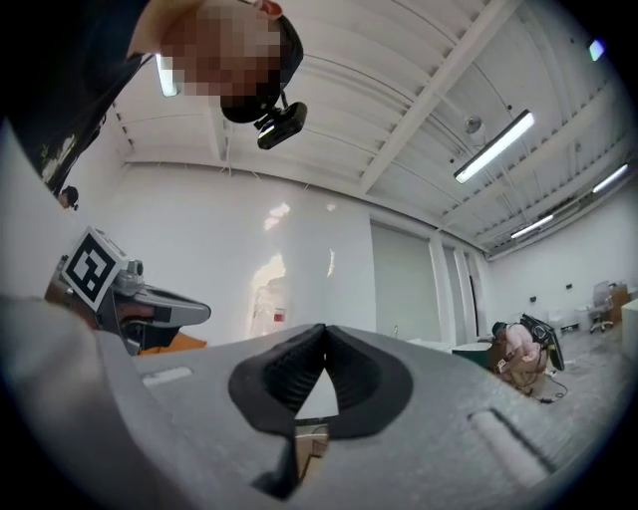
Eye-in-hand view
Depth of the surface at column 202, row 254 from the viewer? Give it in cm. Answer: I'd say 127.0 cm.
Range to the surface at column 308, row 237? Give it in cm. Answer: Close to 169.8 cm.
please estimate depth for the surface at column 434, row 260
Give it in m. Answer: About 2.511 m from the camera.
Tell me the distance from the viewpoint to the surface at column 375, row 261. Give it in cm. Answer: Depth: 203.8 cm.
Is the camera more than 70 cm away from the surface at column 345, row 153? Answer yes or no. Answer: Yes.
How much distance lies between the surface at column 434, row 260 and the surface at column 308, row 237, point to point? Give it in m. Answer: Best guess: 2.445 m.
